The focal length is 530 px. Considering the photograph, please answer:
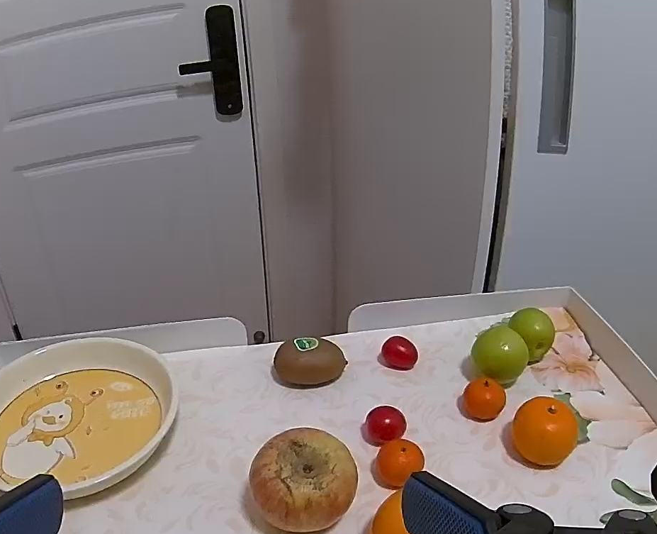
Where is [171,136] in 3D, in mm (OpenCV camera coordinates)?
(-363, -324, 1215)

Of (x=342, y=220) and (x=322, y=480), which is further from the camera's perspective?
(x=342, y=220)

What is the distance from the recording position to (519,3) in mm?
484

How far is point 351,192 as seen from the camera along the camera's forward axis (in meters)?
1.173

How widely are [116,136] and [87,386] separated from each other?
90.2 centimetres

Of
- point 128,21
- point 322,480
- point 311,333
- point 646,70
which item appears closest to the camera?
point 322,480

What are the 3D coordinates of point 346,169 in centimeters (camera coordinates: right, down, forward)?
(4.4, -22.1, 119.4)

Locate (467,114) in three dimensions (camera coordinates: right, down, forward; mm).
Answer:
(164, -179, 586)

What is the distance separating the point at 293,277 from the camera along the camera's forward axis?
1464 millimetres

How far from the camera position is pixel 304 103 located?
1251 millimetres

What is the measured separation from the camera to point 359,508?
34.4 cm

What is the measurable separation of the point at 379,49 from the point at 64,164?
0.812m

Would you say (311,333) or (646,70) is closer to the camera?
(646,70)

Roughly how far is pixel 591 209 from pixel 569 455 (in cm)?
35.1

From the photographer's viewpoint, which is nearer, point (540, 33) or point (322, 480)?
point (322, 480)

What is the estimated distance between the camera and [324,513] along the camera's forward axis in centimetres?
30.0

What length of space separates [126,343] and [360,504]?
261mm

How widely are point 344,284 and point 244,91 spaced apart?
21.22 inches

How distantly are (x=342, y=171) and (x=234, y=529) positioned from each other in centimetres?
99.9

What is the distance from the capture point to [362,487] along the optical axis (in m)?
0.363

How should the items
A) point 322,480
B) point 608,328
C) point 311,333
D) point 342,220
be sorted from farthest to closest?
point 311,333
point 342,220
point 608,328
point 322,480

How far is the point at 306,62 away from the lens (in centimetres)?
120.5

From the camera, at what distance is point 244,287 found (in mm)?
1442
